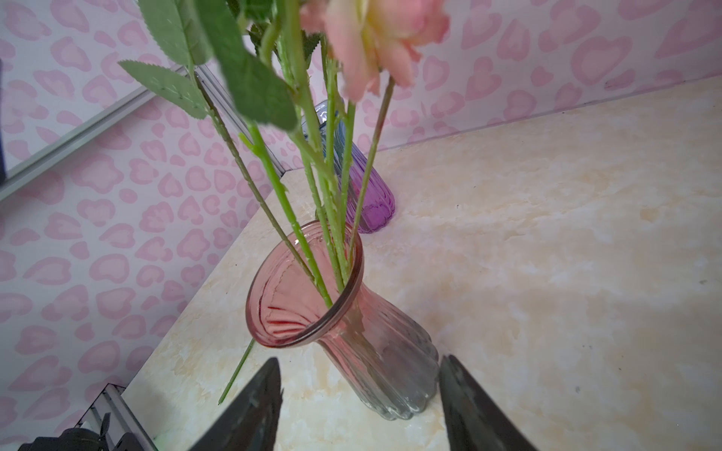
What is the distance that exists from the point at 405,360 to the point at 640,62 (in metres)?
0.575

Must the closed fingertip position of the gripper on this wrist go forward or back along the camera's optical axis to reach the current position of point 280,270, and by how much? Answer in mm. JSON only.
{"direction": "forward", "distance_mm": 122}

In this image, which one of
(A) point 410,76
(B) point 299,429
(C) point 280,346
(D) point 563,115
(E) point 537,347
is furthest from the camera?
(D) point 563,115

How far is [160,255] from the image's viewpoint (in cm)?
69.5

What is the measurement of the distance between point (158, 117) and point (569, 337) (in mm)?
960

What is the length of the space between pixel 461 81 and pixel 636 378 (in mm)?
512

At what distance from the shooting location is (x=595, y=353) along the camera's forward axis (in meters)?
0.243

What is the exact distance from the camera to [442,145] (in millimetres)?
572

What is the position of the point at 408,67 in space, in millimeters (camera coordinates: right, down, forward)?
(14, -42, 72)

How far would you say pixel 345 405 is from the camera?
1.054ft

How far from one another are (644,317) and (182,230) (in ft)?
3.070

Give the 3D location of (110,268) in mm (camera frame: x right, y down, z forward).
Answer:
(-606, 94, 614)

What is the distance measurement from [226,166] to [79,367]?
58.7cm

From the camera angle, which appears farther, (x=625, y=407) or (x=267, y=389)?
(x=625, y=407)

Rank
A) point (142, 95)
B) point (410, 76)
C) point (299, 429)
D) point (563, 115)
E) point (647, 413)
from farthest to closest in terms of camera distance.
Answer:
point (142, 95) → point (563, 115) → point (299, 429) → point (647, 413) → point (410, 76)

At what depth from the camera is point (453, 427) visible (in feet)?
0.260

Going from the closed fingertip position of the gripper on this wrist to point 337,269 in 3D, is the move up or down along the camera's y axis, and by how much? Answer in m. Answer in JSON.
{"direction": "up", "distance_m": 0.024}

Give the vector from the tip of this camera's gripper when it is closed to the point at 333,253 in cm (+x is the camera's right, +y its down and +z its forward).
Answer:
(-1.5, -3.5, 6.7)

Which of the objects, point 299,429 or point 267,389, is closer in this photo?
point 267,389

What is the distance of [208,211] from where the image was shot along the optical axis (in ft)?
2.600

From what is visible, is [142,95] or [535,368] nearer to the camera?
[535,368]

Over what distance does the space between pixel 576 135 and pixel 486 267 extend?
0.897 feet

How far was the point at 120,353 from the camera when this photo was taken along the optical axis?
625 mm

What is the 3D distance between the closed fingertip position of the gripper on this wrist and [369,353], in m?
0.135

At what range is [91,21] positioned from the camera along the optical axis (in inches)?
23.07

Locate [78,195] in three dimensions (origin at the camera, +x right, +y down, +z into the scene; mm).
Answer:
(-638, -67, 571)

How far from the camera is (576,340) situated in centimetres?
25.5
